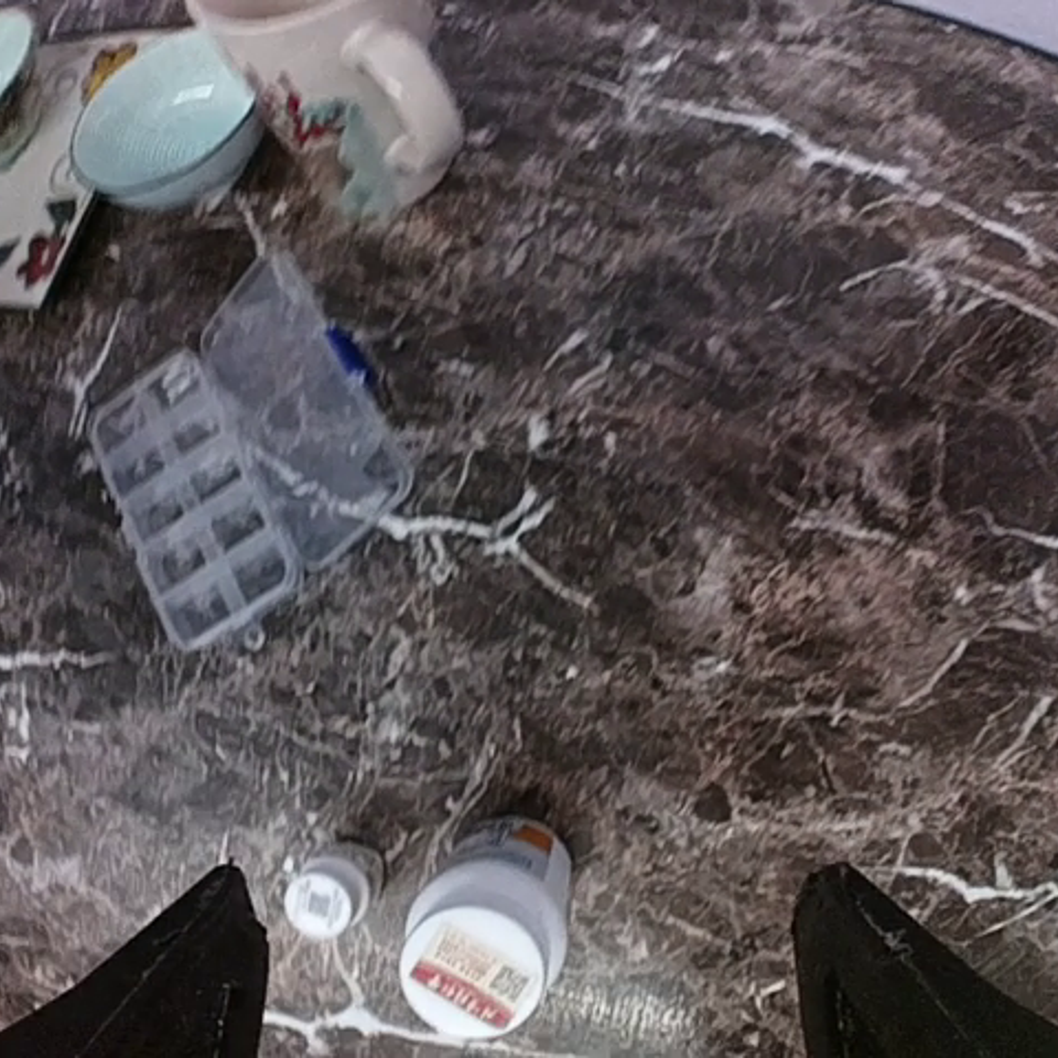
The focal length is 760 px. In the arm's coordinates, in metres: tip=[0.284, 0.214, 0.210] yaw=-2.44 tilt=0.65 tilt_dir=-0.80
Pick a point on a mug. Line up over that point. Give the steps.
Mug: pixel (316, 60)
Where the gripper would land: (560, 764)
Offset right in the image ~ -0.079 m
Offset up in the image ~ 0.244 m
Image right, in the arm's axes = (cos(yaw), sin(yaw)) = (cos(-2.44), sin(-2.44)) = (-0.764, -0.645)
Image up, in the arm's axes = (-sin(yaw), cos(yaw)) = (0.645, -0.764)
Move = offset right * image right + offset up * image up = -0.079 * (-0.764, -0.645) + 0.244 * (0.645, -0.764) = (0.218, -0.135) m
Goal = tip + move = (0.284, 0.214) + (0.218, -0.135) = (0.502, 0.079) m
Distance to move = sqrt(0.218**2 + (-0.135)**2) = 0.256 m
Lined up before moving (within 0.02 m)? 0.256 >= 0.02, so no
